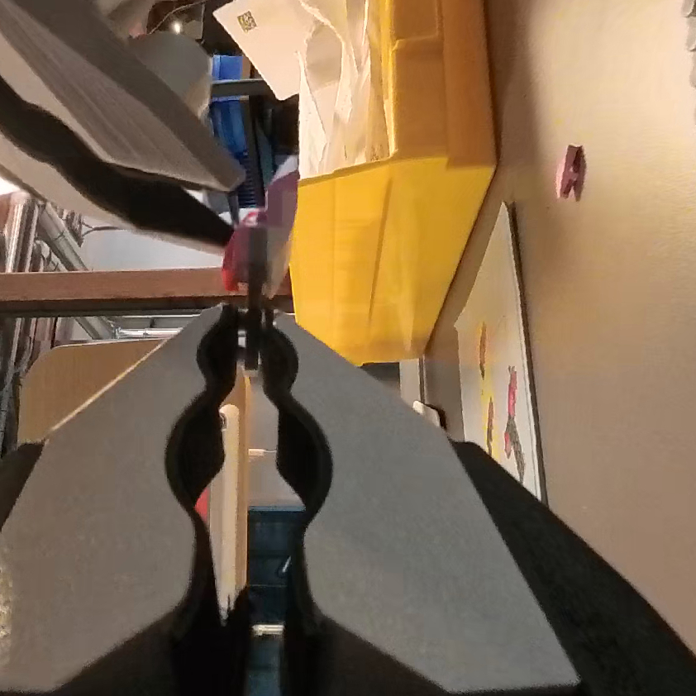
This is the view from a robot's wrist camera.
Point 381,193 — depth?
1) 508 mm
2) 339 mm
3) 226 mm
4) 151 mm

2

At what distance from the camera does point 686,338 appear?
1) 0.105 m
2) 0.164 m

2

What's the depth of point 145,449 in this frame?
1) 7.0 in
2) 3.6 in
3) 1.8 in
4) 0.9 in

2

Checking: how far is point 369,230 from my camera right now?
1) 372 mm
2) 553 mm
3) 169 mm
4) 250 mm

1

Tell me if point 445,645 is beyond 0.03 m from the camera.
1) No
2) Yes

2

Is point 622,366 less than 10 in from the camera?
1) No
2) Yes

2

